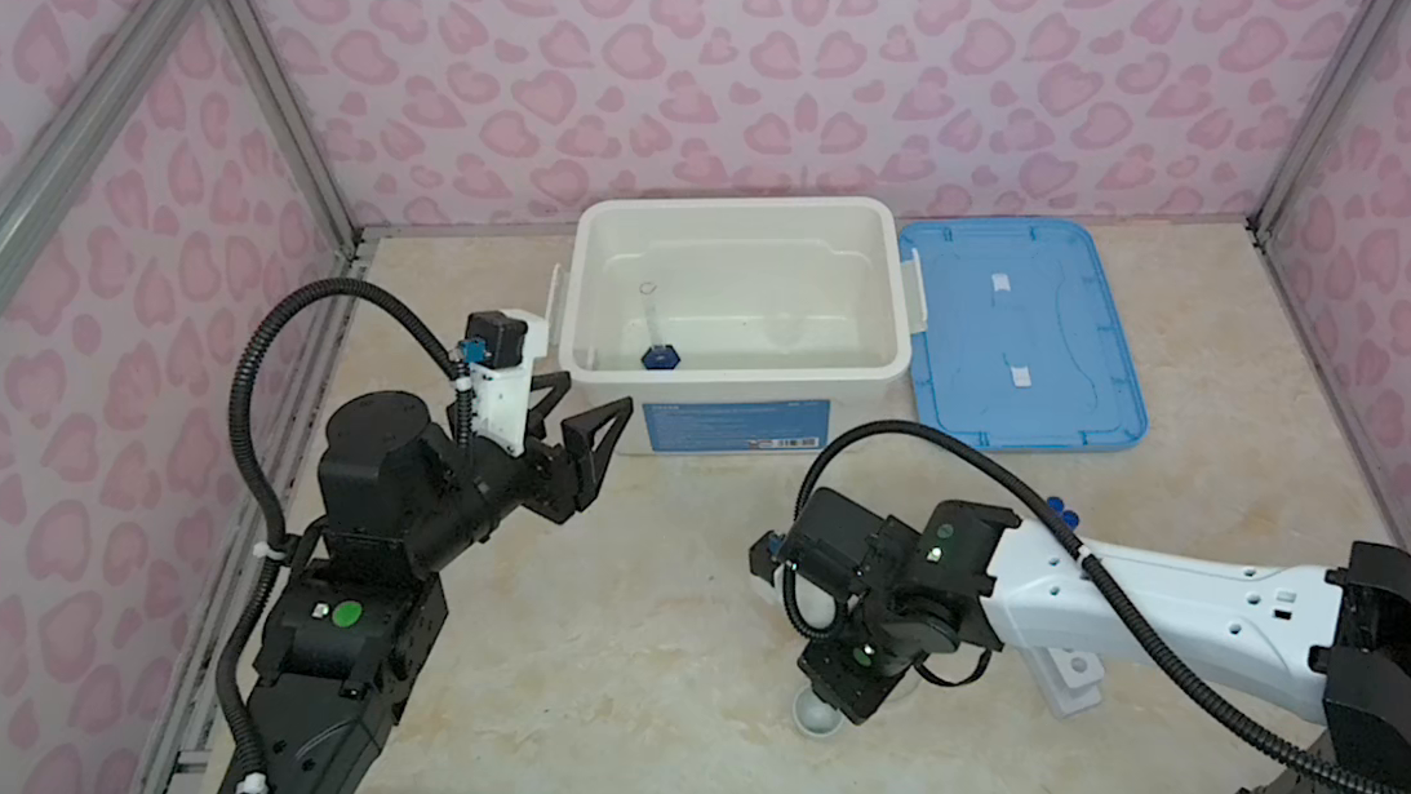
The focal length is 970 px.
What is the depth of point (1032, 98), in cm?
112.9
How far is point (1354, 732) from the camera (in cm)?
43.0
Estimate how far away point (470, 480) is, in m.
0.62
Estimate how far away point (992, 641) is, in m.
0.58
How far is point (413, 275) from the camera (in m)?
1.19
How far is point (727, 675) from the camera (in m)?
0.87
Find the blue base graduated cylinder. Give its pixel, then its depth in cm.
(659, 356), 108.9 cm
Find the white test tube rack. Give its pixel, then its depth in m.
(1073, 677), 0.826 m
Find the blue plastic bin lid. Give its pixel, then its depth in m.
(1023, 345), 1.106 m
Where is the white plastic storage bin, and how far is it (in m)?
(742, 325), 1.125 m
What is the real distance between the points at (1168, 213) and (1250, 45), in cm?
25.3
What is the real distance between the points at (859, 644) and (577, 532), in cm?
37.5
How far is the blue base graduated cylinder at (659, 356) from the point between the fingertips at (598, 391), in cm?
35.7
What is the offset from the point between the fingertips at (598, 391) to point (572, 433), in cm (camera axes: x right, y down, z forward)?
-0.3, 2.0, -8.6
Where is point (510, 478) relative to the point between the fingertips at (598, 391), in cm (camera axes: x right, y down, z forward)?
-4.2, 4.9, -9.6
